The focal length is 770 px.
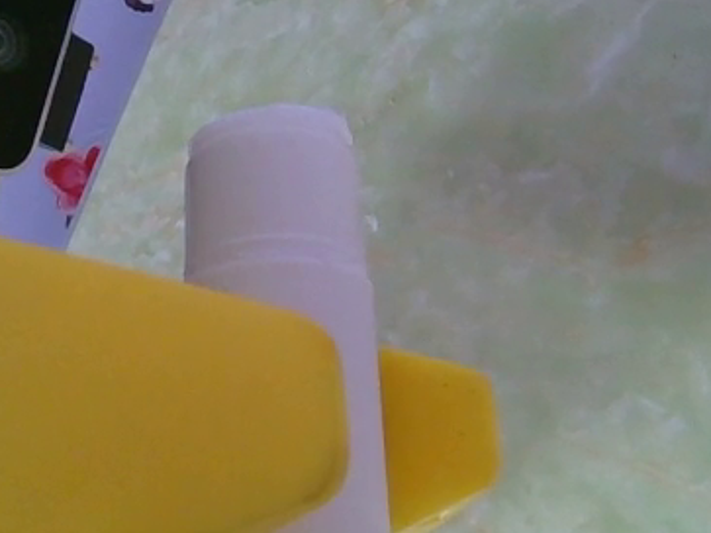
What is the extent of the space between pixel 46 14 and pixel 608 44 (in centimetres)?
25.9

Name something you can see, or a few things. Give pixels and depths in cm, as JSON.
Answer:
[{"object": "glue stick", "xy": [277, 243], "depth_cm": 9.0}]

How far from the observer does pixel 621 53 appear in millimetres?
328

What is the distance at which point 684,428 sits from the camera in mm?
261

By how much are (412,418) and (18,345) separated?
0.197 ft

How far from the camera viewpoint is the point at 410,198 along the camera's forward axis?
14.77 inches

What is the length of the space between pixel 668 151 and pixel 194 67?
35.7 centimetres

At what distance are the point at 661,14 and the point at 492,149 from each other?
8.2 cm

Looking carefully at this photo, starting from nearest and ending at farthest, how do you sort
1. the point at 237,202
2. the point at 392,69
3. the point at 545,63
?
1. the point at 237,202
2. the point at 545,63
3. the point at 392,69

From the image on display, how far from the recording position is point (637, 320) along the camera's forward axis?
285 mm

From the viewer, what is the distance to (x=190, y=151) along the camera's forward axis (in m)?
0.101

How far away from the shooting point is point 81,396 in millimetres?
52

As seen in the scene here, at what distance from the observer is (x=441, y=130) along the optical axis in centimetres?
37.8

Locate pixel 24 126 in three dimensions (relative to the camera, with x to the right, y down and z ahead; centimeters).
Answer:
(-6.0, -2.5, 13.5)

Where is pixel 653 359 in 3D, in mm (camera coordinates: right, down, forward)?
(104, 33, 276)

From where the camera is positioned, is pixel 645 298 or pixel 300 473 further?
pixel 645 298

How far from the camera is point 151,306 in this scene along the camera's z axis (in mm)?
56

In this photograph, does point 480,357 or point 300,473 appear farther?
point 480,357
